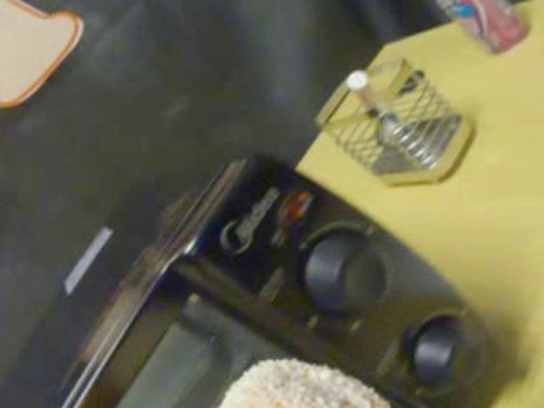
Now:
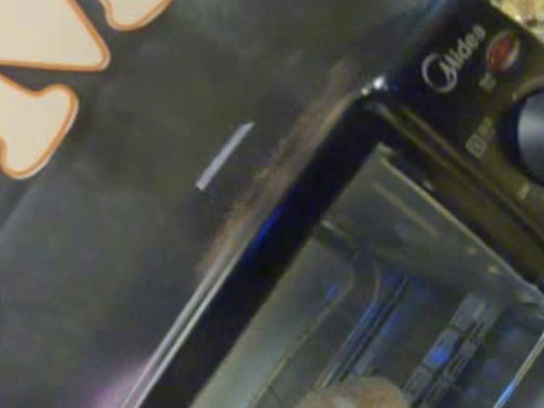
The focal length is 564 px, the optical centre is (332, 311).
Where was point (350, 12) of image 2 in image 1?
[220, 86]
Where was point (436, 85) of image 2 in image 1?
[233, 247]
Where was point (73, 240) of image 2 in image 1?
out of view
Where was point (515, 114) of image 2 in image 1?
[304, 260]
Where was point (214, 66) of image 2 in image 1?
[85, 142]
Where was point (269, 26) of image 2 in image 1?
[138, 102]
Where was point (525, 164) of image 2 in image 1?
[314, 300]
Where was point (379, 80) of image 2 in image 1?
[190, 243]
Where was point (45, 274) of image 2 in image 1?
out of view
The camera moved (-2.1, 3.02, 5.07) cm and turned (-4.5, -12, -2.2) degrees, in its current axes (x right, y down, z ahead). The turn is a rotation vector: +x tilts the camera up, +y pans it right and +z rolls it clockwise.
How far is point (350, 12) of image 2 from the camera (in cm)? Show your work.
In image 1: (220, 86)
Lens distortion: too large to triangulate
Depth by eye: about 59.9 cm
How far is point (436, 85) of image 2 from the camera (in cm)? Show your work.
In image 1: (233, 247)
Lens distortion: too large to triangulate
Depth by eye: about 14.3 cm
